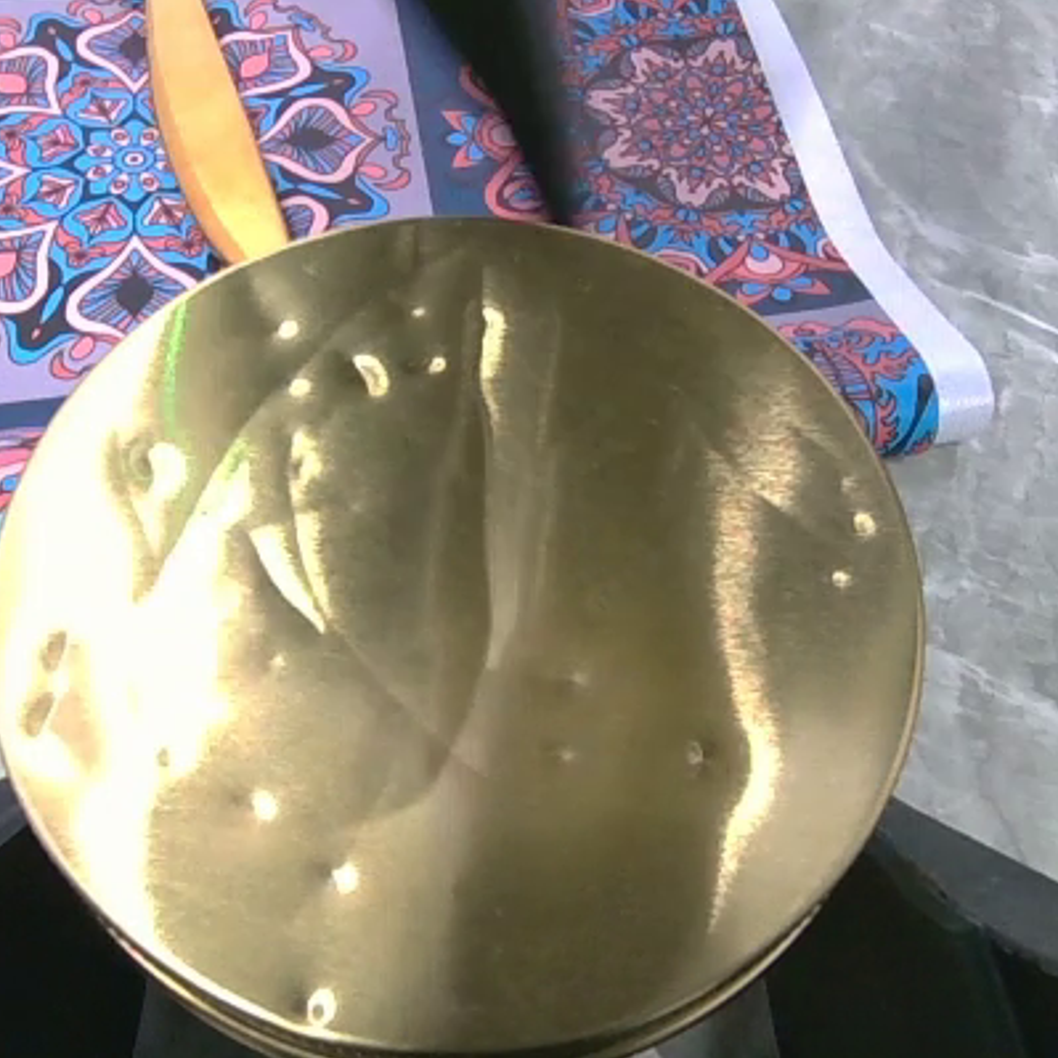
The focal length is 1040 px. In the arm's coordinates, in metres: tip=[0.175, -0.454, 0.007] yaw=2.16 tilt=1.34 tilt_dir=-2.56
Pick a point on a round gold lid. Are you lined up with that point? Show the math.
Round gold lid: pixel (465, 635)
Spot straight below the gripper: (469, 737)
Gap right in the image: about 0.000 m
Gap up in the image: about -0.013 m, after correcting for the viewing angle (in raw pixels, the point is above the landing spot)
Image right, in the arm's axes = (cos(yaw), sin(yaw)) = (cos(2.16), sin(2.16)) = (-0.556, 0.831)
Image up, in the arm's axes = (-sin(yaw), cos(yaw)) = (-0.831, -0.556)
Move = gap right * image right + gap up * image up = 0.000 * (-0.556, 0.831) + (-0.013) * (-0.831, -0.556) = (0.011, 0.007) m
Target = tip + move = (0.175, -0.454) + (0.011, 0.007) = (0.186, -0.447) m
Distance to move = sqrt(0.011^2 + 0.007^2) = 0.013 m
Lined up (within 0.02 m)? 0.013 < 0.02, so yes
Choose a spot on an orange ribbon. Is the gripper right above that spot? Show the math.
Orange ribbon: pixel (197, 131)
Spot straight below the gripper: (469, 737)
Gap right in the image: about -0.058 m
Gap up in the image: about 0.125 m
Image right, in the arm's axes = (cos(yaw), sin(yaw)) = (cos(2.16), sin(2.16)) = (-0.556, 0.831)
Image up, in the arm's axes = (-sin(yaw), cos(yaw)) = (-0.831, -0.556)
Move = gap right * image right + gap up * image up = -0.058 * (-0.556, 0.831) + 0.125 * (-0.831, -0.556) = (-0.072, -0.118) m
Target = tip + move = (0.175, -0.454) + (-0.072, -0.118) = (0.103, -0.572) m
Distance to move = sqrt((-0.072)^2 + (-0.118)^2) = 0.138 m
Lined up (within 0.02 m)? 0.138 >= 0.02, so no
